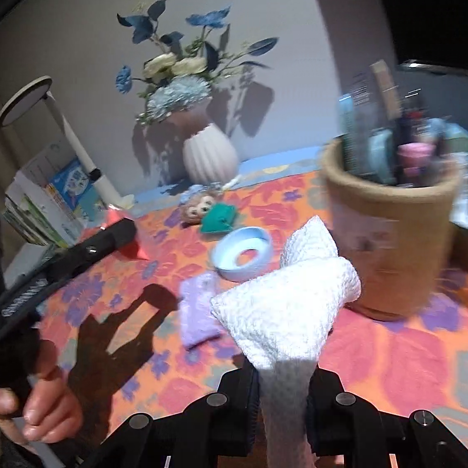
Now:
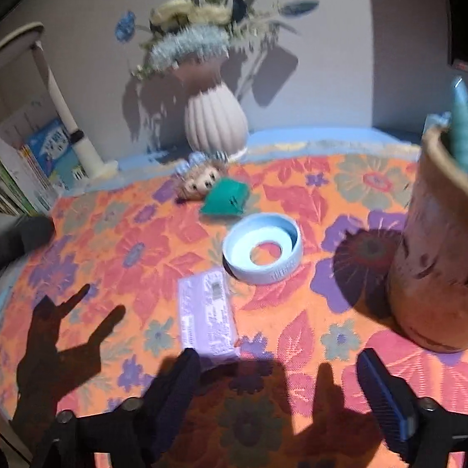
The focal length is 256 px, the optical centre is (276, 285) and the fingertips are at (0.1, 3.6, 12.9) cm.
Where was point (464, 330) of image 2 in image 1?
[391, 295]
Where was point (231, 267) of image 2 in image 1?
[220, 270]
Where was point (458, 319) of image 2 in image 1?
[378, 284]
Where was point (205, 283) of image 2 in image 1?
[199, 282]
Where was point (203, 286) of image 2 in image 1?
[197, 284]
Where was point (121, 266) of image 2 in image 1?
[140, 279]
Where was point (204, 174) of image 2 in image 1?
[202, 201]
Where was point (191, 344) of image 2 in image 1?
[188, 325]
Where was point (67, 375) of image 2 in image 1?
[110, 368]
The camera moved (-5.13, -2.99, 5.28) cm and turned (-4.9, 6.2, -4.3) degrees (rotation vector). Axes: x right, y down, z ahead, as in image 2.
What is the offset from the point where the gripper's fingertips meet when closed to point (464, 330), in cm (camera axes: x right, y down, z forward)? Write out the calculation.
In image 1: (391, 295)
Lens distortion: too large to triangulate
Depth ≈ 12.2 cm
Right of the camera ≈ 11.3 cm
Down from the camera ≈ 2.7 cm
From the fingertips = (right, down, depth) − fingertips = (11.3, 2.7, 12.2) − (0.1, 3.6, 12.9) = (11.2, -0.9, -0.7) cm
Is that point where the fingertips would close? no
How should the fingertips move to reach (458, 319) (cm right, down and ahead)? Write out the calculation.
In image 1: (378, 284)
Lens distortion: too large to triangulate
Depth ≈ 11.7 cm
Right of the camera ≈ 10.3 cm
Down from the camera ≈ 2.0 cm
From the fingertips = (right, down, depth) − fingertips = (10.3, 2.0, 11.7) − (0.1, 3.6, 12.9) = (10.2, -1.6, -1.2) cm
Is that point where the fingertips would close? no
